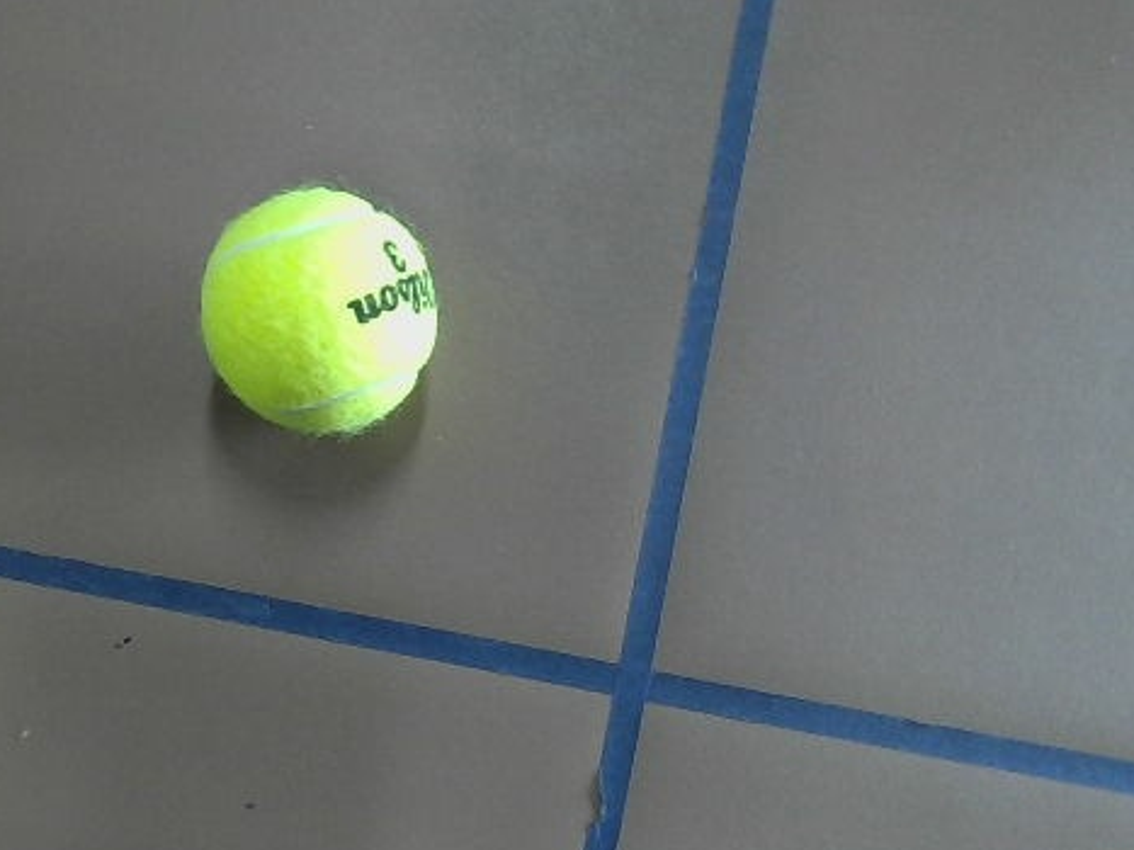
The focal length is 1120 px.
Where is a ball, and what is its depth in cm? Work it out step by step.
Position in the image: (319, 285)
Edges: (319, 188), (319, 433)
Span in the image = 433 - 188 = 245 px
Actual span ≈ 6.7 cm
Distance = focal length · actual span / span in the image = 1120 · 6.7 / 245 = 30.6 cm
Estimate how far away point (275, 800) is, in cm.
35.2
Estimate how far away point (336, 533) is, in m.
0.357
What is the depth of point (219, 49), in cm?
36.9
